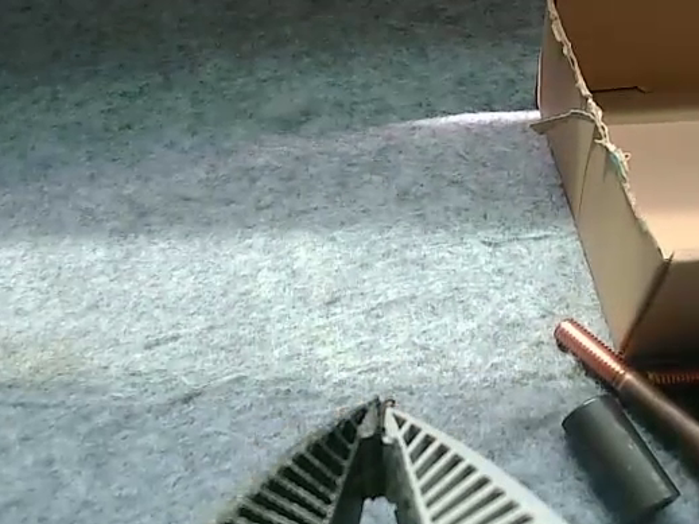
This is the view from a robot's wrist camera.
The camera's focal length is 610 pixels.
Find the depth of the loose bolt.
0.185 m
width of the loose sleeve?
0.018 m
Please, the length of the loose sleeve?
0.034 m
